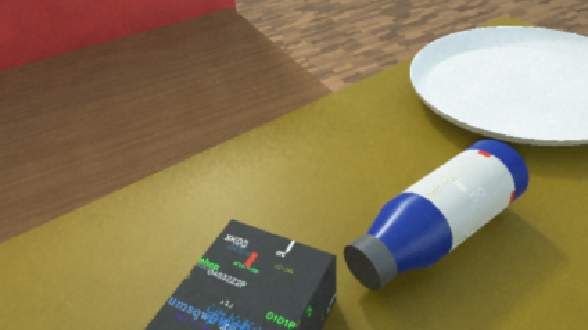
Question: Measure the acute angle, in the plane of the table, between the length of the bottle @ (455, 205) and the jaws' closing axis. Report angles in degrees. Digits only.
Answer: 36

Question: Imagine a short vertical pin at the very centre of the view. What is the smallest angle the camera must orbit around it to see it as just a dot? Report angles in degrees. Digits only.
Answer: 50

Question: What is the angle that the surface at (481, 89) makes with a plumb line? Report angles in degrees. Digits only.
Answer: 90

